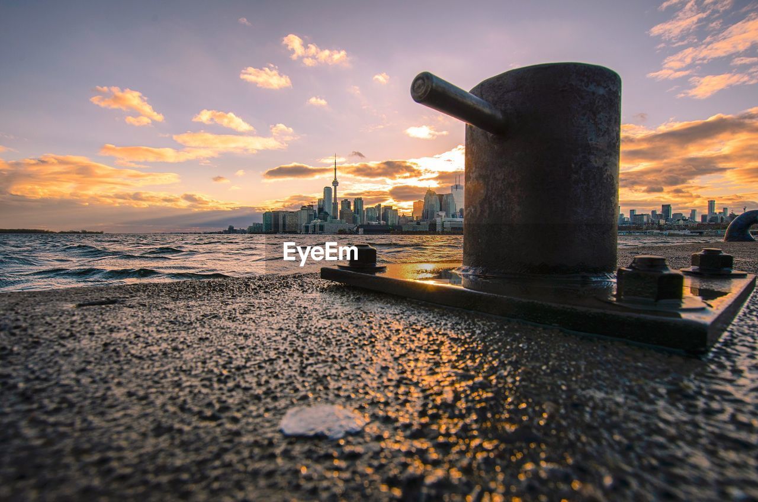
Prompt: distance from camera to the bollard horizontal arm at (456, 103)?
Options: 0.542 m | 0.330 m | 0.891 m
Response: 0.330 m

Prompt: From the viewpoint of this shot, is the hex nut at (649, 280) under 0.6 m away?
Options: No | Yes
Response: Yes

